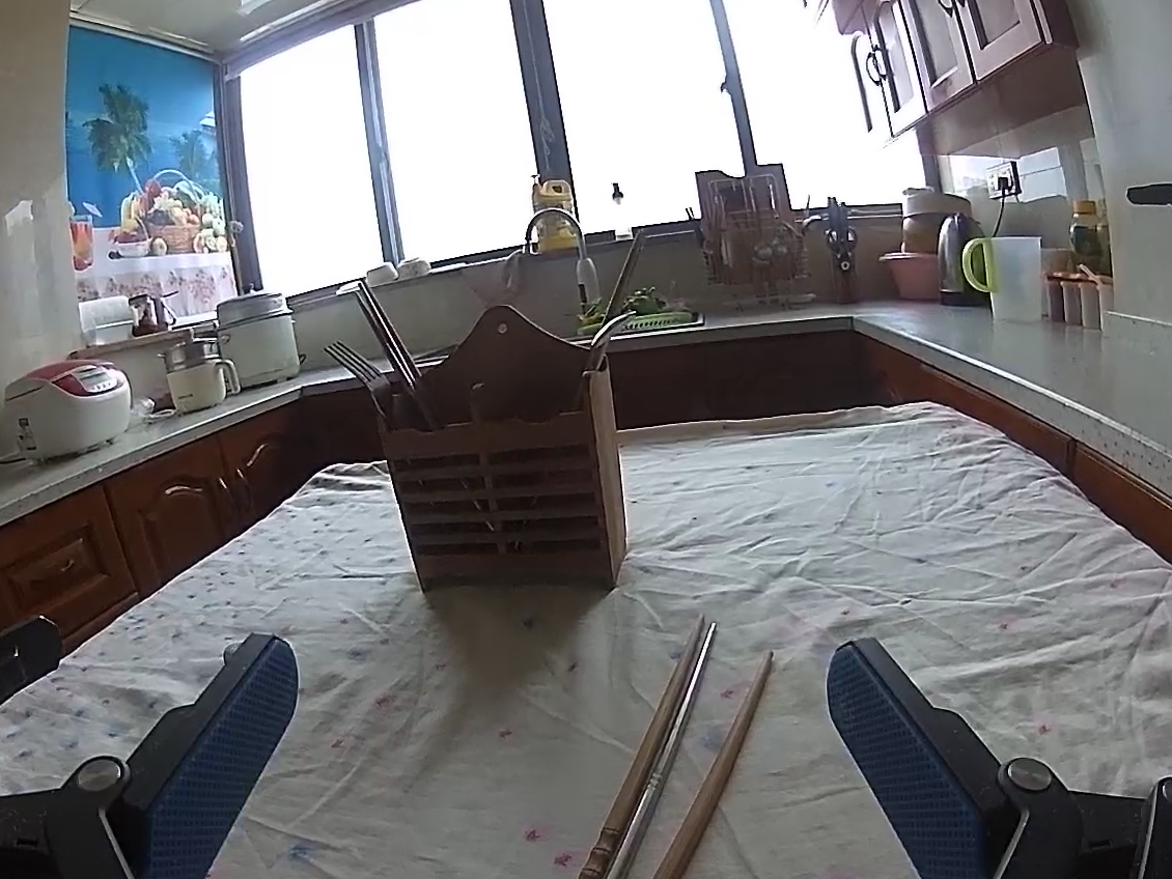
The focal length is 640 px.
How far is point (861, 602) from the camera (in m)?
0.334
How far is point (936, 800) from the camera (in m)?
0.064
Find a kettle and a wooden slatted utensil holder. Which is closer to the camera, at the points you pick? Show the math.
Kettle: pixel (956, 227), depth: about 124.7 cm
Wooden slatted utensil holder: pixel (501, 498), depth: about 41.9 cm
Depths: 41.9 < 124.7
Closer to the camera: wooden slatted utensil holder
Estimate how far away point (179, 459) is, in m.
1.241
